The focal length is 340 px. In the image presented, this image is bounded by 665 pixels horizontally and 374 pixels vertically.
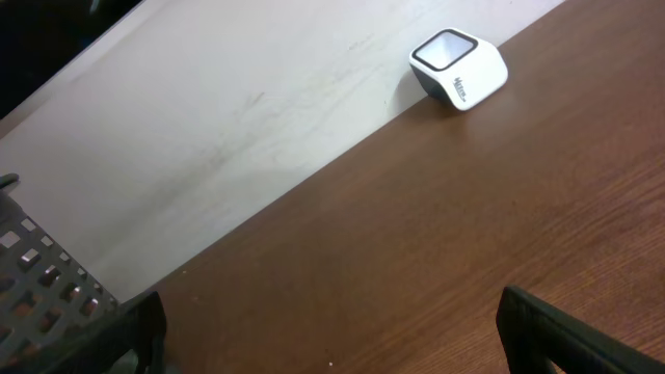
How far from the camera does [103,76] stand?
1.736ft

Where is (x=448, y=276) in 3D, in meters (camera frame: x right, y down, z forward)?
(0.102, 0.079, 0.297)

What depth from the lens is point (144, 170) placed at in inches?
23.71

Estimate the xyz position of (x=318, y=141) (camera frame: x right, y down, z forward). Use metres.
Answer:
(-0.028, -0.085, 0.625)

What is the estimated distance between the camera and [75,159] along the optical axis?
57.7cm

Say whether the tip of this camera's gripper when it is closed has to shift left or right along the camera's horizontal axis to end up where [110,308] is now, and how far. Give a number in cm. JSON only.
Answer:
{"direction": "left", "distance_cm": 24.0}

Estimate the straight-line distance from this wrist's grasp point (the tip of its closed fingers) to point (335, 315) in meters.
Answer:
0.264

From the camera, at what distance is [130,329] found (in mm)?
79

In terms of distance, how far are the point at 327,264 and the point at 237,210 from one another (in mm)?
312

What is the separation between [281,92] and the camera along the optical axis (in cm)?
57.8

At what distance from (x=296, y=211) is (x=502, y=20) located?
0.484 m

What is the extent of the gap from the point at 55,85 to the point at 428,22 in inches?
24.02

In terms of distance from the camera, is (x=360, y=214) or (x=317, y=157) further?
(x=317, y=157)

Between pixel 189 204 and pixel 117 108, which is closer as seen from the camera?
pixel 117 108

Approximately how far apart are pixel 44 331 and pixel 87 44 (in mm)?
434

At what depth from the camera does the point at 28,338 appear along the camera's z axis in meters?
0.273

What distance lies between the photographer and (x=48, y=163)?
1.882 feet

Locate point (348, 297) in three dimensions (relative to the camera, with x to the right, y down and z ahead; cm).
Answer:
(1.6, 11.4, 35.0)

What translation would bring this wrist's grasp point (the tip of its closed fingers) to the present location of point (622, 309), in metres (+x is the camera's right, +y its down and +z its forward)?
(0.179, 0.041, 0.110)

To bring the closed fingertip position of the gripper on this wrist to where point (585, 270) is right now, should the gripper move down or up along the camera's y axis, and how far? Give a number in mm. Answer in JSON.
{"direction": "down", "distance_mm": 24}

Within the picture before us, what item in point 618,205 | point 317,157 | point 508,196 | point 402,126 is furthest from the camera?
point 317,157

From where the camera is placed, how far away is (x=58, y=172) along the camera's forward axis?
22.94 inches

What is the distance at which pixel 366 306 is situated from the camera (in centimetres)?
32.6

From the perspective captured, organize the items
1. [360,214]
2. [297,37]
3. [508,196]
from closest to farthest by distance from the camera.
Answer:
[508,196], [360,214], [297,37]

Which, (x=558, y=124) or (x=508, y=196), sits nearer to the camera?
(x=508, y=196)

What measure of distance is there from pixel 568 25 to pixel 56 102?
0.811m

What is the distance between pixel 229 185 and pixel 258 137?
110 mm
